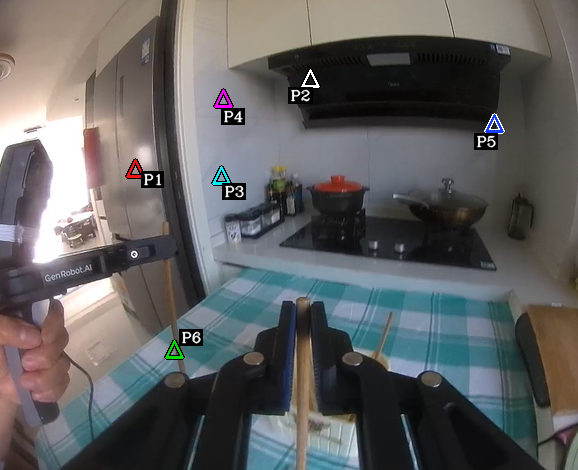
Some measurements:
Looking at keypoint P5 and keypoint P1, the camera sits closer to keypoint P5.
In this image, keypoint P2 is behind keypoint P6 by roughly 40.5 cm.
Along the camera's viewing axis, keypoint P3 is 97.0 cm out.
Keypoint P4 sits 90.8 cm from the camera.
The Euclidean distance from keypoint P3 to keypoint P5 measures 114.6 cm.
